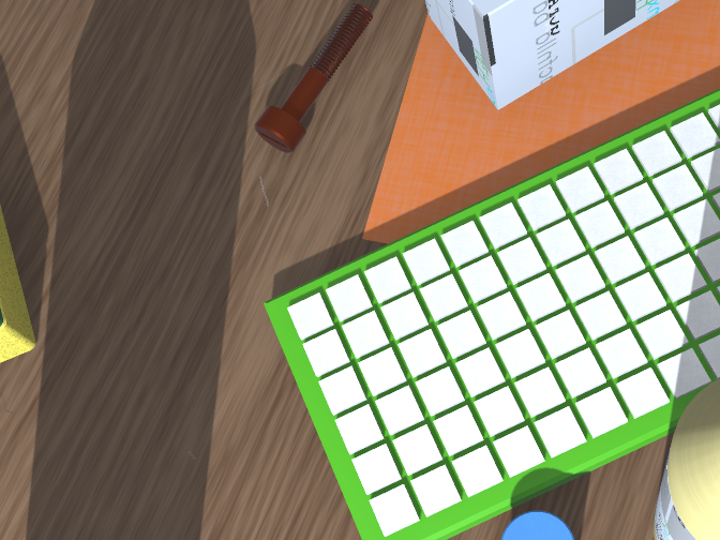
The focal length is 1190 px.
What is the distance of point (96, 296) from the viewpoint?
57.3 cm

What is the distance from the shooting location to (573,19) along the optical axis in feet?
1.752

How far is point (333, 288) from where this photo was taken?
0.533 metres

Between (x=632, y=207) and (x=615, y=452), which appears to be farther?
(x=632, y=207)

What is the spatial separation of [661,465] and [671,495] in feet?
0.391

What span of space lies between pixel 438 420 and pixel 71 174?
0.232 m

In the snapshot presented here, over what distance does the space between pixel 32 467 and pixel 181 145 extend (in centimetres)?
17.0

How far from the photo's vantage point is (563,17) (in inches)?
20.77

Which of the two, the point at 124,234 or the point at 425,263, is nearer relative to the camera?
the point at 425,263

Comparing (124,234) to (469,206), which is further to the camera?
(124,234)

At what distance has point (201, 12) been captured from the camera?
2.039 ft

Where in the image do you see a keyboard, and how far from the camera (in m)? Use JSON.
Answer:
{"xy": [597, 297], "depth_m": 0.508}

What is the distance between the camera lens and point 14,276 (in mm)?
576

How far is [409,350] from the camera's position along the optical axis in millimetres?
516

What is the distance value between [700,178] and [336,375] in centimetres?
18.2

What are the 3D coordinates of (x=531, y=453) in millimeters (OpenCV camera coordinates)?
(71, 76, 490)

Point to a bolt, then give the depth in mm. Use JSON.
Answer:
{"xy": [311, 85], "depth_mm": 574}

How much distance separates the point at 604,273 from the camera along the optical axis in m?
0.515

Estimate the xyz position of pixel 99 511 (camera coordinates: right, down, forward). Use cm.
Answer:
(-11.6, 10.7, 53.4)
